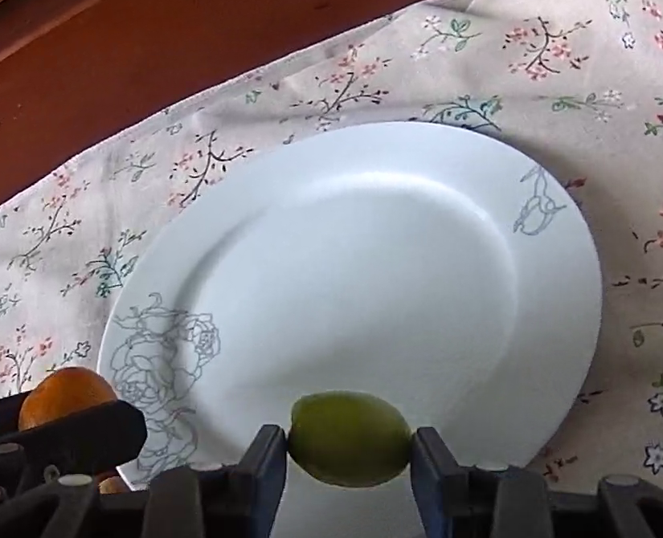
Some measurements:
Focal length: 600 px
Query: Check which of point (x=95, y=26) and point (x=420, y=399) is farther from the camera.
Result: point (x=95, y=26)
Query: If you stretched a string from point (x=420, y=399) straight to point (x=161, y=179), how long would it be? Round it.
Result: 21 centimetres
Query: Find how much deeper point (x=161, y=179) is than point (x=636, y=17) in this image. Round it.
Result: 9 centimetres
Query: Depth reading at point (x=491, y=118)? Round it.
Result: 27 centimetres
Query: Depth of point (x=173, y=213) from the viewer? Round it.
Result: 32 centimetres
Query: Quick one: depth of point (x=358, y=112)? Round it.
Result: 31 centimetres
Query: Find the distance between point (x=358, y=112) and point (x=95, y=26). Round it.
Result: 17 centimetres
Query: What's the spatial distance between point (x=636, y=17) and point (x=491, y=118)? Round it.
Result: 9 centimetres
